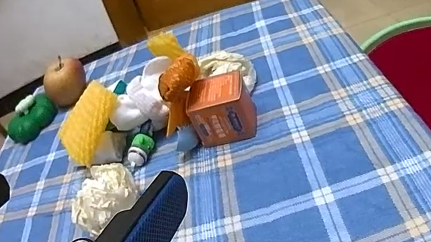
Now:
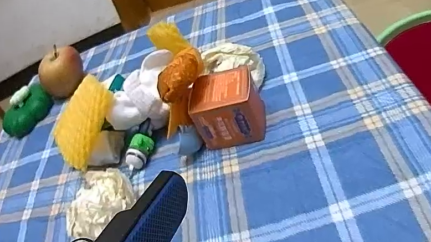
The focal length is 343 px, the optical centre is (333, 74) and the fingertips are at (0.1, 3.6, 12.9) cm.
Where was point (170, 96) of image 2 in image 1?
[170, 95]
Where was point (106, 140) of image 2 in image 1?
[110, 141]
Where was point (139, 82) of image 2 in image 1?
[141, 86]
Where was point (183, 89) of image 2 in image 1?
[182, 90]
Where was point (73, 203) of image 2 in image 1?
[78, 193]
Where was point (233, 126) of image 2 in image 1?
[227, 124]
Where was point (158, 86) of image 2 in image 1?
[159, 87]
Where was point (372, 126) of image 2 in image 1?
[353, 122]
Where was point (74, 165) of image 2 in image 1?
[79, 161]
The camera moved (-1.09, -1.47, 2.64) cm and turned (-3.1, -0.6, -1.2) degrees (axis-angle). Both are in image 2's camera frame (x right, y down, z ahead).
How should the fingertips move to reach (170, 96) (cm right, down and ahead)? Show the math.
In image 1: (170, 95)
Lens distortion: large, but it mostly cancels out here
Corrected for the turn = (170, 95) rotated by (3.1, 0.6, 1.2) degrees = (174, 73)
Disparity in y = 73 − 96 = -23 px
Pixels from centre = 73 − 74 = -1 px
Depth = (focal length × move down − pixels from centre × move ahead) / disparity = (343 × (-1.47) − (-1) × 2.64) / (-23) = (-504.21 − (-2.64)) / (-23) = -501.57 / (-23) = 21.8 cm
Right of the camera ≈ -11.3 cm
Down from the camera ≈ 1.5 cm
From the fingertips = (right, down, depth) − fingertips = (-11.3, 1.5, 21.8) − (0.1, 3.6, 12.9) = (-11.4, -2.1, 8.9) cm
Would closing now pinch that exact spot? no
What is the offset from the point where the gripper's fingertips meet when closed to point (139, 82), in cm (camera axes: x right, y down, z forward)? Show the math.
In image 1: (141, 86)
Lens distortion: large, but it mostly cancels out here
Corrected for the turn = (141, 86) rotated by (3.1, 0.6, 1.2) degrees = (146, 63)
Disparity in y = 63 − 82 = -19 px
Pixels from centre = 63 − 74 = -11 px
Depth = (focal length × move down − pixels from centre × move ahead) / disparity = (343 × (-1.47) − (-11) × 2.64) / (-19) = (-504.21 − (-29.04)) / (-19) = -475.17 / (-19) = 25.0 cm
Right of the camera ≈ -16.0 cm
Down from the camera ≈ 0.6 cm
From the fingertips = (right, down, depth) − fingertips = (-16.0, 0.6, 25.0) − (0.1, 3.6, 12.9) = (-16.1, -3.0, 12.1) cm
Would closing now pinch that exact spot? no
